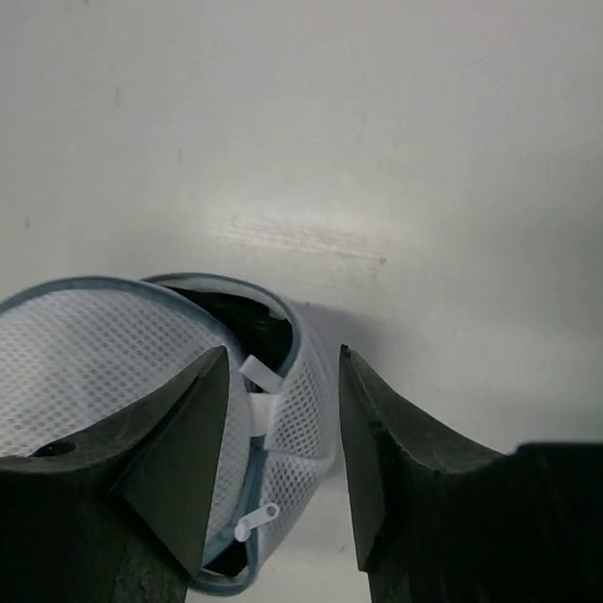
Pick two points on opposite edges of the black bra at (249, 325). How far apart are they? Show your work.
Physical size ≈ 5.9 cm
Edges: (198, 291), (288, 351)
Size in pixels = sqrt((288 - 198)^2 + (351 - 291)^2) = 108 px
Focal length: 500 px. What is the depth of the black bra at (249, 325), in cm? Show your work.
Depth = focal length * physical size / size in pixels = 500 * 5.9 / 108 = 27.3 cm
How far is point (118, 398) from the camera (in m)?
0.231
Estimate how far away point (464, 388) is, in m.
0.335
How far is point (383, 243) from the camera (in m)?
0.355
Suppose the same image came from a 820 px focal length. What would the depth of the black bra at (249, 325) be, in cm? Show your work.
Depth = focal length * physical size / size in pixels = 820 * 5.9 / 108 = 44.8 cm
